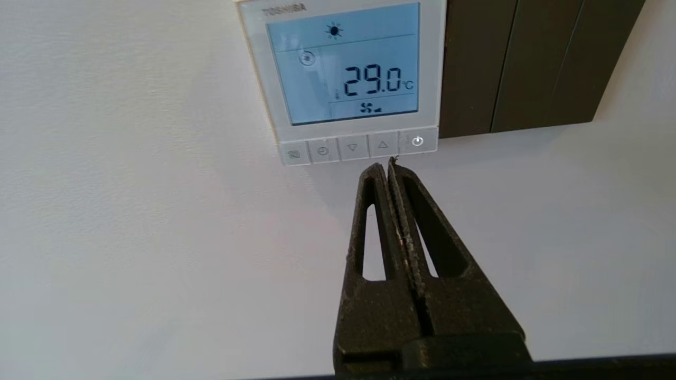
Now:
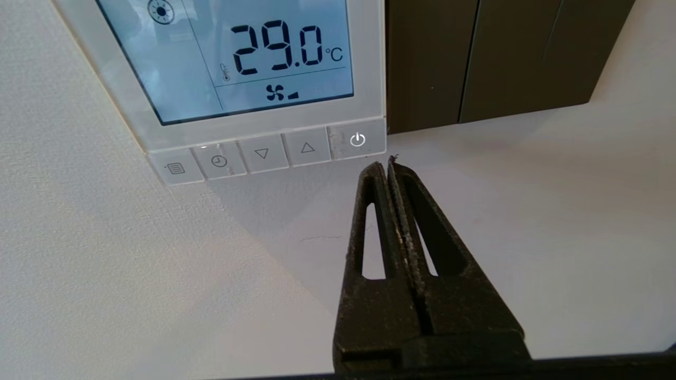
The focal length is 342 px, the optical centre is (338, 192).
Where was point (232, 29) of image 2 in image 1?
[346, 69]
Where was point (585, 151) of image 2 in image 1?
[595, 158]
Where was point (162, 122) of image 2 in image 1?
[292, 123]
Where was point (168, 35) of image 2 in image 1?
[308, 71]
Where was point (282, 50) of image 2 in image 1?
[375, 82]
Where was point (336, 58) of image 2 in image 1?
[408, 87]
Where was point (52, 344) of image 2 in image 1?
[174, 282]
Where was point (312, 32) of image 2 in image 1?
[395, 71]
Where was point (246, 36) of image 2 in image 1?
[354, 73]
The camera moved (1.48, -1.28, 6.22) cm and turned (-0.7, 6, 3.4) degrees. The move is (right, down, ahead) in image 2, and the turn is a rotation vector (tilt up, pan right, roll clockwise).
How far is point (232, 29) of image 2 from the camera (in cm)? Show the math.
In image 1: (346, 69)
Lens distortion: small
Without the rotation = (346, 69) rotated by (0.7, -6, -3.4) degrees = (303, 65)
Disparity in x = 303 - 232 = 71 px
Pixels from centre = 303 - 338 = -35 px
Depth = (focal length * move right - pixels from centre * move ahead) / disparity = (342 * 1.48 - (-35) * 6.22) / 71 = (506.16 - (-217.7)) / 71 = 723.86 / 71 = 10.2 cm
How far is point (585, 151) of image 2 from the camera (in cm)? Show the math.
In image 1: (595, 158)
Lens distortion: small
Without the rotation = (595, 158) rotated by (0.7, -6, -3.4) degrees = (541, 143)
Disparity in x = 541 - 585 = -44 px
Pixels from centre = 541 - 338 = 203 px
Depth = (focal length * move right - pixels from centre * move ahead) / disparity = (342 * 1.48 - 203 * 6.22) / (-44) = (506.16 - 1262.66) / (-44) = -756.5 / (-44) = 17.2 cm
